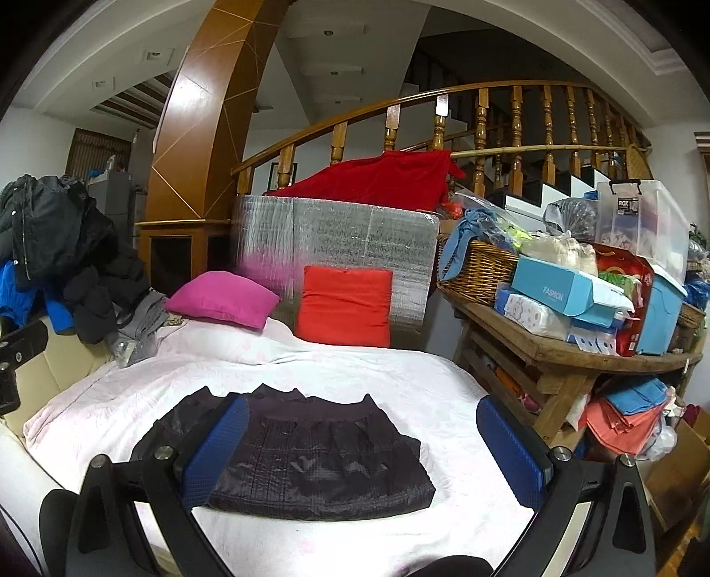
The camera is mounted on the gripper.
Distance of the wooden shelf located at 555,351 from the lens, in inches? 19.6 in.
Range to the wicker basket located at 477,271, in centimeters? 86.7 cm.
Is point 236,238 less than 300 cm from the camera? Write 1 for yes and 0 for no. 1
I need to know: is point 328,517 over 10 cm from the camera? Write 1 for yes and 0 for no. 1
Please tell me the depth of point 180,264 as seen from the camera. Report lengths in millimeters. 1067 mm.
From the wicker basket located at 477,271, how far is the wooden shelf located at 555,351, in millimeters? 421 mm.
